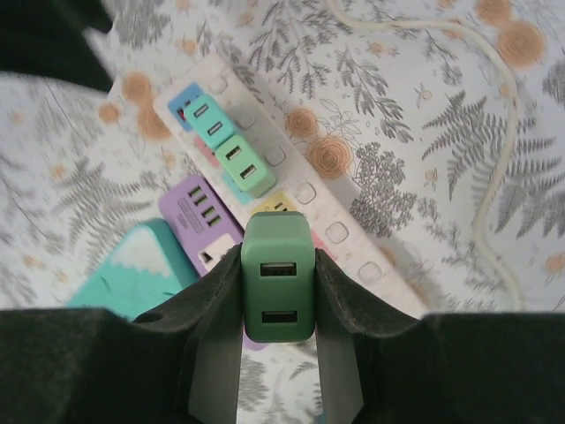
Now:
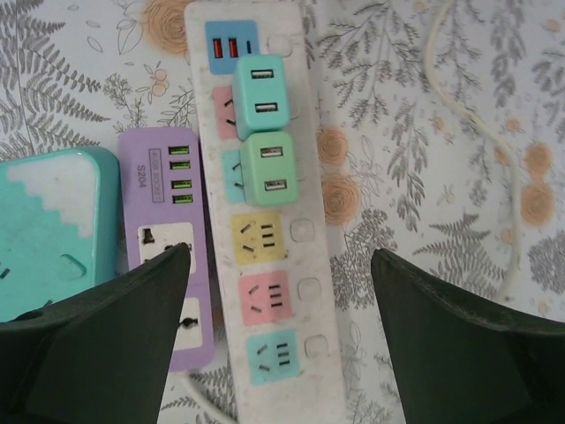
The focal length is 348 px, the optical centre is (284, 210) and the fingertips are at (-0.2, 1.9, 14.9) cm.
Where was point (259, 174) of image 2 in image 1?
[234, 172]
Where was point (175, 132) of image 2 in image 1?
[186, 182]
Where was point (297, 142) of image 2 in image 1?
[262, 137]
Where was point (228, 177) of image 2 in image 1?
[233, 189]
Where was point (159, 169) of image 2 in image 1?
[189, 210]
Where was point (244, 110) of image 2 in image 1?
[204, 139]
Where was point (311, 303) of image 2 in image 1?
[344, 241]
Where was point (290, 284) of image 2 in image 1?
[320, 236]
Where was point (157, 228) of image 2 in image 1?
[209, 248]
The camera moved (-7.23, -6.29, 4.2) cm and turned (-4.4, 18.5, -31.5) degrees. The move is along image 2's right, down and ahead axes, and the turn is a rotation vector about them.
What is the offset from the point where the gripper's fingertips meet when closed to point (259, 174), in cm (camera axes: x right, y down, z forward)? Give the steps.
Match in image 1: (234, 172)
Lens distortion: small
Corrected for the turn = (234, 172) rotated by (4.4, -18.5, 31.5) degrees = (153, 86)
Shift in x = 153 - 259 = -106 px
Pixels from centre = 153 - 284 = -131 px
Depth = (focal length * move right - pixels from centre * move ahead) / shift = (348 * (-7.23) - (-131) * 4.2) / (-106) = (-2516.04 - (-550.2)) / (-106) = -1965.84 / (-106) = 18.5 cm
Right of the camera = (x - centre x) * depth / focal length = (259 - 284) * 18.5 / 348 = -1.3 cm
Down from the camera = (y - centre y) * depth / focal length = (174 - 210) * 18.5 / 348 = -1.9 cm
Offset = (right, down, depth) - fingertips = (-1.3, -1.9, 18.5) - (-0.2, 1.9, 14.9) = (-1.1, -3.8, 3.6) cm
Between the fingers? no
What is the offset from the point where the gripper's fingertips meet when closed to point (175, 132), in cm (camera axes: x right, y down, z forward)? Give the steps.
Match in image 1: (186, 182)
Lens distortion: small
Corrected for the turn = (186, 182) rotated by (4.4, -18.5, 31.5) degrees = (95, 61)
Shift in x = 95 - 175 = -80 px
Pixels from centre = 95 - 284 = -189 px
Depth = (focal length * move right - pixels from centre * move ahead) / shift = (348 * (-7.23) - (-189) * 4.2) / (-80) = (-2516.04 - (-793.8)) / (-80) = -1722.24 / (-80) = 21.5 cm
Right of the camera = (x - centre x) * depth / focal length = (175 - 284) * 21.5 / 348 = -6.7 cm
Down from the camera = (y - centre y) * depth / focal length = (132 - 210) * 21.5 / 348 = -4.8 cm
Offset = (right, down, depth) - fingertips = (-6.7, -4.8, 21.5) - (-0.2, 1.9, 14.9) = (-6.5, -6.7, 6.6) cm
Between the fingers? no
